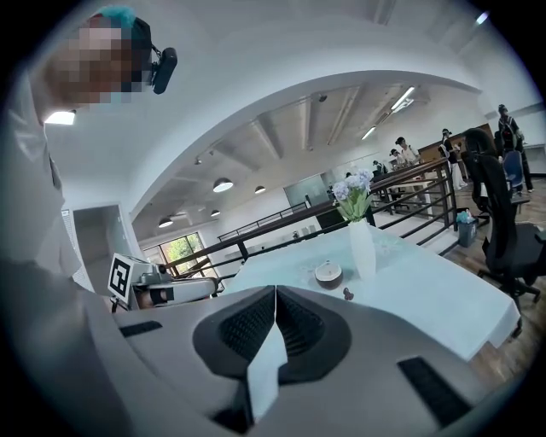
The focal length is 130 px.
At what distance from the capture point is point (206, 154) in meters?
3.146

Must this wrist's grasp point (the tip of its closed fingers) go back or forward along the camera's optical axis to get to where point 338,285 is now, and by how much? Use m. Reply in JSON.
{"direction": "forward", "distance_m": 0.294}

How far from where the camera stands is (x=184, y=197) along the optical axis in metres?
4.618

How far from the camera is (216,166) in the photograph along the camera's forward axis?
4.007 meters

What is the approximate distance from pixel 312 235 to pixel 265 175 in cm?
541.9

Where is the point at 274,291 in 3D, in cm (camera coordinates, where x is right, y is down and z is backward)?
(0.0, 6.0, -10.1)

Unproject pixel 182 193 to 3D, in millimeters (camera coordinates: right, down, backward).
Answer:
(-3588, -1034, -4313)

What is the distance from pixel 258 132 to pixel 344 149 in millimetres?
4330

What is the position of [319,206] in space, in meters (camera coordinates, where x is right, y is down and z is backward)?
(0.395, -0.123, -1.103)

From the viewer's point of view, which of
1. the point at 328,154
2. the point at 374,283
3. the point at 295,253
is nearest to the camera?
the point at 374,283

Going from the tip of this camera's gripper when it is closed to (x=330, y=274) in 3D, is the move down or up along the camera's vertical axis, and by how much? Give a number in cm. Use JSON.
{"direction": "down", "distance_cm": 13.7}

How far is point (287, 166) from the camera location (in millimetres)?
5838

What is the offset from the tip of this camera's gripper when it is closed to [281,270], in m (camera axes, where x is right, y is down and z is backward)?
(0.043, 0.239, -0.615)

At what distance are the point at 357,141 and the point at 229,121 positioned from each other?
6.361 metres

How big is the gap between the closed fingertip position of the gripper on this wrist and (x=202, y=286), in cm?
12.4

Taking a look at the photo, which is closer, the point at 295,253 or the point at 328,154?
the point at 295,253

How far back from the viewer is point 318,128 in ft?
13.656

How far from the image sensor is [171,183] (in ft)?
11.325

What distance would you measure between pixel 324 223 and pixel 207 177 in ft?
15.594

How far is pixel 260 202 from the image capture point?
20.754 ft

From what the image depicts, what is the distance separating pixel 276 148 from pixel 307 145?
1.547 metres

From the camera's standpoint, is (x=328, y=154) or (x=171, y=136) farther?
(x=328, y=154)

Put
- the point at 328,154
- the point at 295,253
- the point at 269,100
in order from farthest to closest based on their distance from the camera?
the point at 328,154
the point at 269,100
the point at 295,253

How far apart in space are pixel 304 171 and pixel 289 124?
251.3cm

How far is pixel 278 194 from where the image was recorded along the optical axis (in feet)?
20.171

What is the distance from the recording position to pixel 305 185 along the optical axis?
20.233 feet
